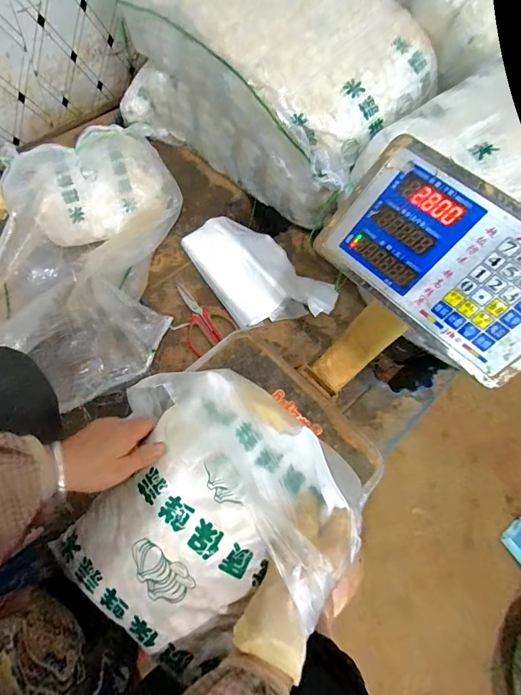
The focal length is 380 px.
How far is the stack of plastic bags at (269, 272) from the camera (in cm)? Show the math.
Edge pixels: (207, 220), (329, 314)
Physical size: about 31.1 cm
Size in the image = sqrt((329 - 207)^2 + (314 - 220)^2) = 154 px
Distance = focal length * physical size / size in the image = 380 * 31.1 / 154 = 76.7 cm
